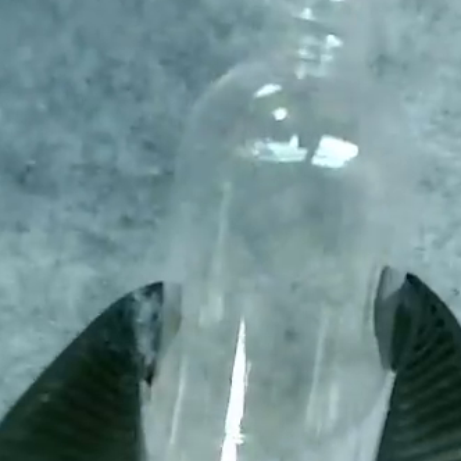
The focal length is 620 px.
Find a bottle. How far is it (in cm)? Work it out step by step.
Position in the image: (271, 374)
Opposite edges: (169, 236), (390, 241)
Size in the image = sqrt((390 - 169)**2 + (241 - 236)**2) = 221 px
True size ~ 4.5 cm
Depth = focal length * true size / size in the image = 620 * 4.5 / 221 = 12.6 cm
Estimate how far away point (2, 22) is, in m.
0.12
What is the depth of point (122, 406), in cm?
8.9
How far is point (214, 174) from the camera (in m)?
0.12
